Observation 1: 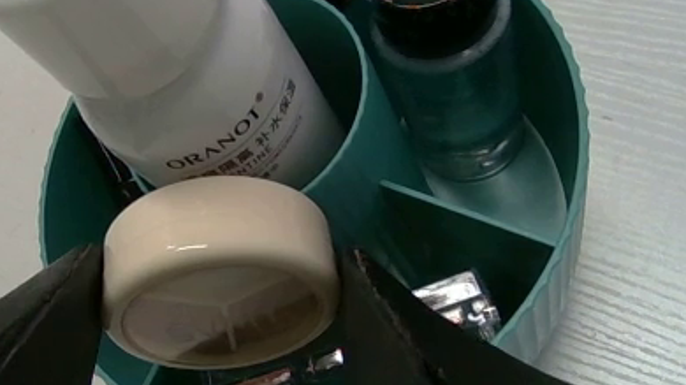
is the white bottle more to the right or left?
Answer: left
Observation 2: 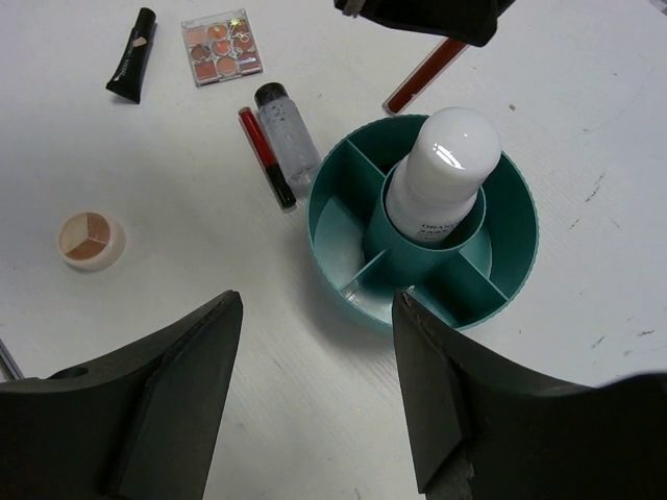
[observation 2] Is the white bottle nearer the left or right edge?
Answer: right
